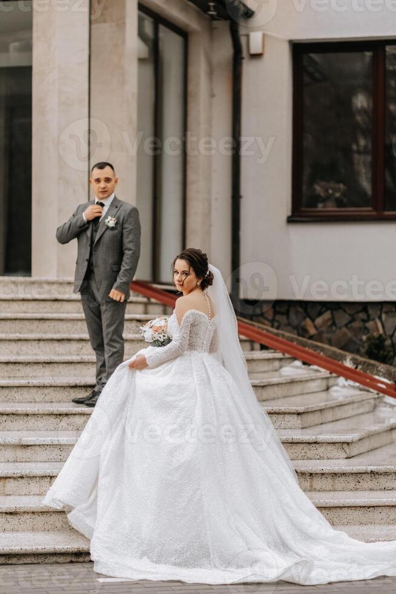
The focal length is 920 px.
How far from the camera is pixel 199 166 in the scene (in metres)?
12.2

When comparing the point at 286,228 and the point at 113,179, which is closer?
the point at 113,179

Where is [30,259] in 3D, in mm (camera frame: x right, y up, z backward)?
(-2032, 452, -11156)

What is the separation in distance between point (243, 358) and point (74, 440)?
4.61 feet

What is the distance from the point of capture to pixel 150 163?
467 inches

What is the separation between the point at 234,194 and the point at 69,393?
5.25 metres

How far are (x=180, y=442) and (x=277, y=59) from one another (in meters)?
7.64

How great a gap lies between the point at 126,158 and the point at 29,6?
2251 mm

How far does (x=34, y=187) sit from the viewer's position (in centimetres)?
1038

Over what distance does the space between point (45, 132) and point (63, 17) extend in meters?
1.27

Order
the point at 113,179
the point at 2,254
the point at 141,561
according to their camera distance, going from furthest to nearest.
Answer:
the point at 2,254 → the point at 113,179 → the point at 141,561

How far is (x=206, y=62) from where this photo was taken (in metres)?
12.3

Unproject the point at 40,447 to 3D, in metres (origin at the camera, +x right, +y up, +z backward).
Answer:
(-1.15, -1.10, -6.70)

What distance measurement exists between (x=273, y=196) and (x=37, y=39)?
372 cm

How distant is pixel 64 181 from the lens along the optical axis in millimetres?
10242

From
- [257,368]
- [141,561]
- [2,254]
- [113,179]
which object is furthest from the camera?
[2,254]

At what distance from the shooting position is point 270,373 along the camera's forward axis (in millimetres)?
9539

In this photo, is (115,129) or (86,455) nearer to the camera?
(86,455)

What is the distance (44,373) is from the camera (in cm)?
830

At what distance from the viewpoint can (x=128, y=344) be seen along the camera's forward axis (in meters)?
9.05

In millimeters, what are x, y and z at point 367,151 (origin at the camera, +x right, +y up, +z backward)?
(2253, 1939, -12234)

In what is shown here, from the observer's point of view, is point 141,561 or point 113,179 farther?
point 113,179

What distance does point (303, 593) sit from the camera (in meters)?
5.11
